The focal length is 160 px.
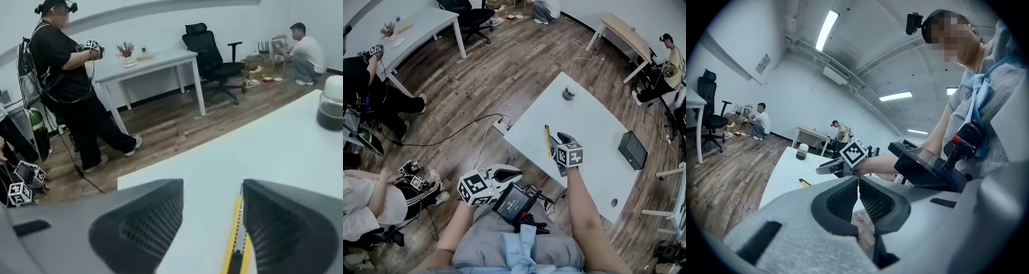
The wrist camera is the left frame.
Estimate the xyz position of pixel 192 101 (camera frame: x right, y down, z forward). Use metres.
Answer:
(0.290, -0.494, 2.176)

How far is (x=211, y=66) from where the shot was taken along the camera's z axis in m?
1.922

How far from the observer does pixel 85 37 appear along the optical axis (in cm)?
178.2

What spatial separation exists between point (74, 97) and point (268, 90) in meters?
2.234

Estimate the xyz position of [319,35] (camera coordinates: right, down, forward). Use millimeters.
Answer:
(2554, -1721, 1577)

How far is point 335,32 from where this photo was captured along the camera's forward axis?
1293mm

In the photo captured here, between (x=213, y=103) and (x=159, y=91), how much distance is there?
3.073ft

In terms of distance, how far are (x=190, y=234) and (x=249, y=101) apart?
1.936 m

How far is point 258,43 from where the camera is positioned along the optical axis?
2.250 m

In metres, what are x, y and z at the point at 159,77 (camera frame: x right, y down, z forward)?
(-0.204, -0.911, 2.358)

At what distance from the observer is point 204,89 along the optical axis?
2376 mm

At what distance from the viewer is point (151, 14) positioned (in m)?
1.778

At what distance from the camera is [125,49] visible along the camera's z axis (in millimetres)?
1632

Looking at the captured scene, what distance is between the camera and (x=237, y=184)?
0.739ft

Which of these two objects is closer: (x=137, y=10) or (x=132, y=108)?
(x=137, y=10)

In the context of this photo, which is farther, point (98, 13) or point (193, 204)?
point (98, 13)

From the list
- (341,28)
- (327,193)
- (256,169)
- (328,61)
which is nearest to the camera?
(327,193)

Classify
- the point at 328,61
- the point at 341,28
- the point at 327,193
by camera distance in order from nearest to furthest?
the point at 327,193
the point at 341,28
the point at 328,61

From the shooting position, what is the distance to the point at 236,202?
201 millimetres

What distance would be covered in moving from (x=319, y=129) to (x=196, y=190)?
10.79 inches

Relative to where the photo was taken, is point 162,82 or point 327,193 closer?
point 327,193

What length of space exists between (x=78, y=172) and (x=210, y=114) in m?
1.565

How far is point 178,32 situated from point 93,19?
3.894 feet
